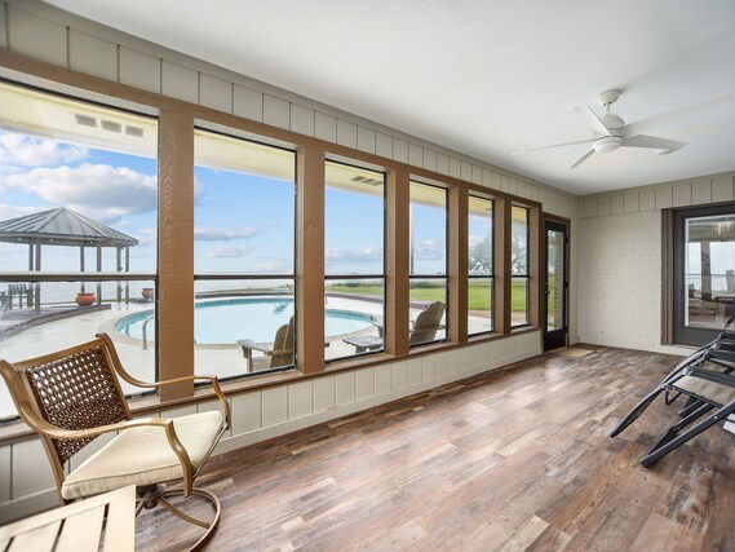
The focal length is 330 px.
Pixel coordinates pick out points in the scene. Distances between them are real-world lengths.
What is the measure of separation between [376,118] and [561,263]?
4496mm

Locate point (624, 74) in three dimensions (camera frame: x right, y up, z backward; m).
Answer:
(1.85, 1.45, -2.30)

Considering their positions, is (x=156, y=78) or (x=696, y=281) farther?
(x=696, y=281)

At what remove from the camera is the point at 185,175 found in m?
2.26

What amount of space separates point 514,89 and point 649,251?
4.57 meters

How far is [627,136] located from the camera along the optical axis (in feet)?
8.67

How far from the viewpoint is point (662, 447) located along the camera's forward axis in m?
2.06

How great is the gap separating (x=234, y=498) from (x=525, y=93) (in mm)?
3479

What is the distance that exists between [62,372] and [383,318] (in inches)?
97.5

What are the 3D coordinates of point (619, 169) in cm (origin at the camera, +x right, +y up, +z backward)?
(353, 148, -447)

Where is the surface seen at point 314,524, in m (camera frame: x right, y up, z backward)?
(-0.27, -1.27, -1.70)

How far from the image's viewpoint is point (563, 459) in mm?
2204

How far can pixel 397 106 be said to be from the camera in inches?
113

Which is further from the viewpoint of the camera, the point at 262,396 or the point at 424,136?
the point at 424,136

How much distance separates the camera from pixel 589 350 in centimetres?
536

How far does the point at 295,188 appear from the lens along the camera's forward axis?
2888mm

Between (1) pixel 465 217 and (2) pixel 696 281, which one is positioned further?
(2) pixel 696 281

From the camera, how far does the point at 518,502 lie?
5.92 ft

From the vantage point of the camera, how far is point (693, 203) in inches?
190

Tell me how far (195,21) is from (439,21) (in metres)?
1.40

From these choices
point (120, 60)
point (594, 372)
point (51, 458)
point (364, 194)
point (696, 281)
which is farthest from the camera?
point (696, 281)

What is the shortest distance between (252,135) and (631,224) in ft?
20.2

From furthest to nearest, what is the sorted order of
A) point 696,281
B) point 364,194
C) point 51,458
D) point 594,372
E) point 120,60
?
point 696,281 → point 594,372 → point 364,194 → point 120,60 → point 51,458
